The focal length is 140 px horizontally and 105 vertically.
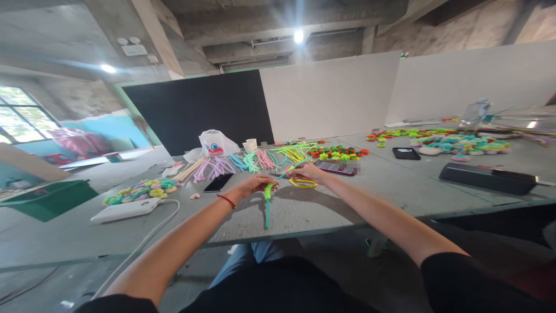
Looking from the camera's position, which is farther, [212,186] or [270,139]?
[270,139]

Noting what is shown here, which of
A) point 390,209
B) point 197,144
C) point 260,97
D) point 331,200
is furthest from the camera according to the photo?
point 197,144

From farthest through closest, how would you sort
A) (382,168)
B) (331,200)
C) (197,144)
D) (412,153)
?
1. (197,144)
2. (412,153)
3. (382,168)
4. (331,200)

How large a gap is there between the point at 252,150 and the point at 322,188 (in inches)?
23.06

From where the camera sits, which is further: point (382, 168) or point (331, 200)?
point (382, 168)

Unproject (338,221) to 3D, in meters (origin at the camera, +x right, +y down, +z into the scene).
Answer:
(0.140, 0.192, 0.308)

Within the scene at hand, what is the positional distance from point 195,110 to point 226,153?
16.04 inches

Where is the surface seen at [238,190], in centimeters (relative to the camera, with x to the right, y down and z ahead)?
(-10.3, 12.0, 36.6)

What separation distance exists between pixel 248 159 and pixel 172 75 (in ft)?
8.66

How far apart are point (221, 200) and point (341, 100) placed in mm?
1032

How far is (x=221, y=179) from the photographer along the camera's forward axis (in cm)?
59.4

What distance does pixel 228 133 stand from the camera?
0.97 m

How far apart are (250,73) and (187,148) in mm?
810

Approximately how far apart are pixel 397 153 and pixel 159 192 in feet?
3.31

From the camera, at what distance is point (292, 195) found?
1.377ft

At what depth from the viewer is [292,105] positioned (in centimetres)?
90.5

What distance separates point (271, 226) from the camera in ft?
1.04

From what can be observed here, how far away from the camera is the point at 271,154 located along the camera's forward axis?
80.2 centimetres

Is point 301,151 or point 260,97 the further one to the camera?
point 260,97

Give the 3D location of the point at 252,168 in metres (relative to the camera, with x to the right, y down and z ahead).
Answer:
(-0.107, 0.070, 0.619)

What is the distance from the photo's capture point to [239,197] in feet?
1.21

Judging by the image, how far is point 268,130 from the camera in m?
1.00

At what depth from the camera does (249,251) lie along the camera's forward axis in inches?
17.75
